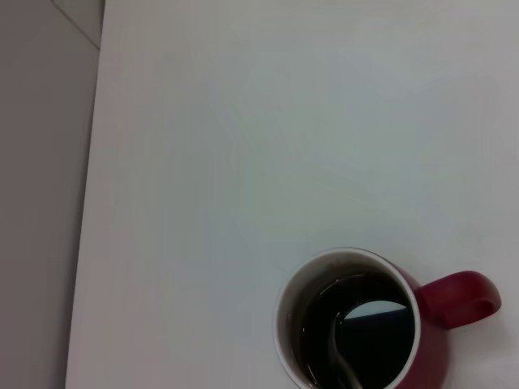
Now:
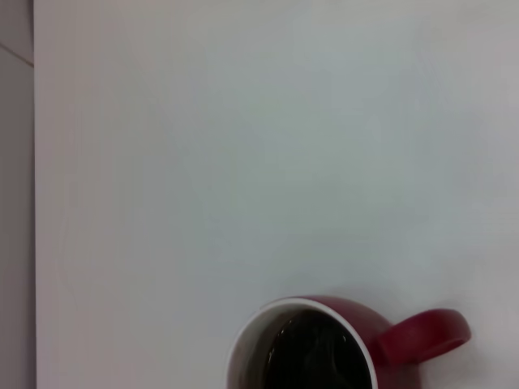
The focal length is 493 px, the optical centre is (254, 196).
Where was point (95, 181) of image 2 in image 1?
[149, 153]
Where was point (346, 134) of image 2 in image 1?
[394, 129]
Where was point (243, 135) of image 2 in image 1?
[296, 123]
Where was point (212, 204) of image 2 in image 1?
[260, 181]
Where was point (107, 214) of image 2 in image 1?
[158, 183]
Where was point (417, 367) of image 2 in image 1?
[447, 333]
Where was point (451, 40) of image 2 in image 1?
[498, 55]
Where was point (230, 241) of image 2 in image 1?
[275, 215]
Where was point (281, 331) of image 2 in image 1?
[324, 288]
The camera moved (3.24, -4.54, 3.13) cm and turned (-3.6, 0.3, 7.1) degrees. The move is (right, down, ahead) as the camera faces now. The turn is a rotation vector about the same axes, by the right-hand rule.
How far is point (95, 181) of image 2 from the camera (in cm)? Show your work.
Same point in image 1: (149, 153)
Lens distortion: small
Corrected for the turn = (149, 153) rotated by (3.6, -0.3, -7.1) degrees = (139, 135)
Parallax in y = 135 − 181 = -46 px
Pixels from centre = 135 − 196 = -61 px
Depth = (focal length × move down − pixels from centre × move ahead) / parallax = (493 × (-4.54) − (-61) × 3.13) / (-46) = (-2238.22 − (-190.93)) / (-46) = -2047.29 / (-46) = 44.5 cm
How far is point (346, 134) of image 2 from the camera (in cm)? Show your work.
Same point in image 1: (394, 129)
Lens distortion: small
Corrected for the turn = (394, 129) rotated by (3.6, -0.3, -7.1) degrees = (381, 80)
Parallax in y = 80 − 134 = -54 px
Pixels from centre = 80 − 196 = -116 px
Depth = (focal length × move down − pixels from centre × move ahead) / parallax = (493 × (-4.54) − (-116) × 3.13) / (-54) = (-2238.22 − (-363.08)) / (-54) = -1875.14 / (-54) = 34.7 cm
